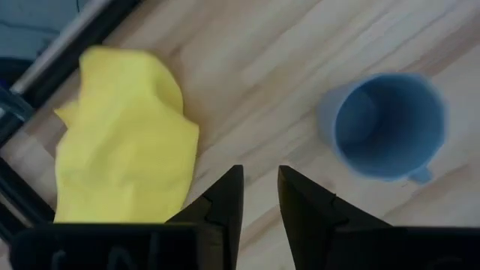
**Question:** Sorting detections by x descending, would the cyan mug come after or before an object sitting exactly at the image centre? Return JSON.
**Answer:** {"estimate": "before"}

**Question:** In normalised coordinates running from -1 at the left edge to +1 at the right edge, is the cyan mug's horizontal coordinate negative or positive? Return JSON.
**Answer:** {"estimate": "positive"}

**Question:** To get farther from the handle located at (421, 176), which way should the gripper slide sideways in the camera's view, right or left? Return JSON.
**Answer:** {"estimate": "left"}

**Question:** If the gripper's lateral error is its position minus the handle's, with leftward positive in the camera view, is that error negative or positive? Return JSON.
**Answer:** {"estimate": "positive"}

